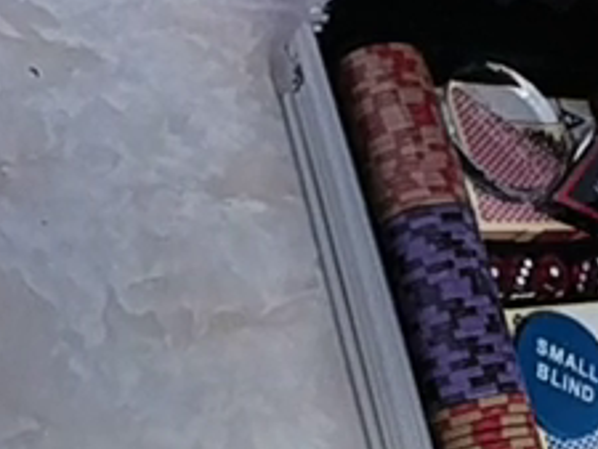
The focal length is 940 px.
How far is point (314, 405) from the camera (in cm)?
32.0
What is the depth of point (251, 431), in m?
0.306
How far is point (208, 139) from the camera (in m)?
0.348
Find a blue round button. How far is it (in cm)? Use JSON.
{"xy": [564, 367], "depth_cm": 33.4}
